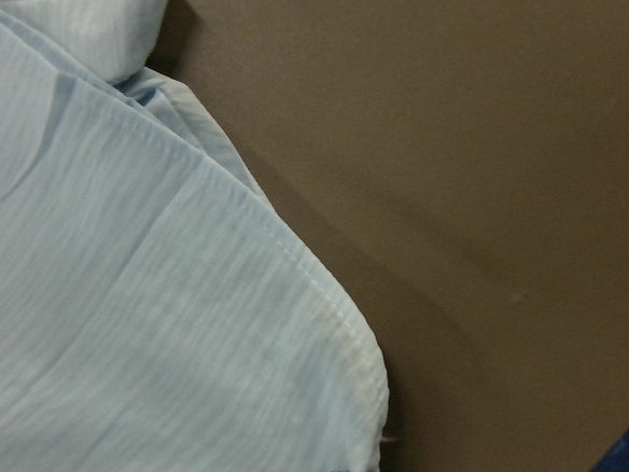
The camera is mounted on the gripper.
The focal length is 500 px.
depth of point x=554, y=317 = 17 centimeters
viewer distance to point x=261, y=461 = 17 centimeters
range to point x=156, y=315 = 18 centimeters
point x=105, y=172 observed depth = 19 centimeters
